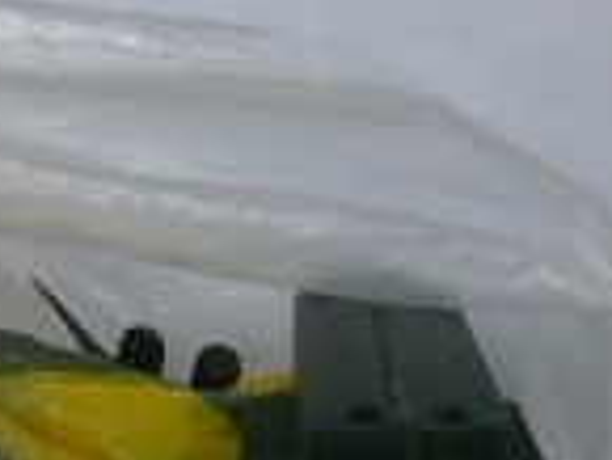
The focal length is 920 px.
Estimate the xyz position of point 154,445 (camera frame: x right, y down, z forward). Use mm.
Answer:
(-16, 22, 94)

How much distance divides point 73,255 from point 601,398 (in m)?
0.085

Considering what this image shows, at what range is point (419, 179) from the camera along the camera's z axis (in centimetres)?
14.9

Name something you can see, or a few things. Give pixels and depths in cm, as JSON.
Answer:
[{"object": "yellow packet", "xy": [6, 424], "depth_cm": 9.6}]

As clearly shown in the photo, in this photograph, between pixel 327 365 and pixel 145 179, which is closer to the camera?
pixel 327 365

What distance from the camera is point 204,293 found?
0.144m

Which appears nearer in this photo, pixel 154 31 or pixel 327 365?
pixel 327 365

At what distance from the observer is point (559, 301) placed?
131 millimetres

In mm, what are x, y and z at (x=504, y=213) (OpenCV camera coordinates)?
(30, -2, 141)

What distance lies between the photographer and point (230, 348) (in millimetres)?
138

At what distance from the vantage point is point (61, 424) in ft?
0.310

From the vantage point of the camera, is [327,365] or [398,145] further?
[398,145]

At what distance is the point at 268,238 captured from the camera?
5.40 inches

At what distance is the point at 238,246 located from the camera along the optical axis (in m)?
0.138

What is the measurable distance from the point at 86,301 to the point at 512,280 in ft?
0.216

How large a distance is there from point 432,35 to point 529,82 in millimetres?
18

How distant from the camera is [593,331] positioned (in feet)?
0.423
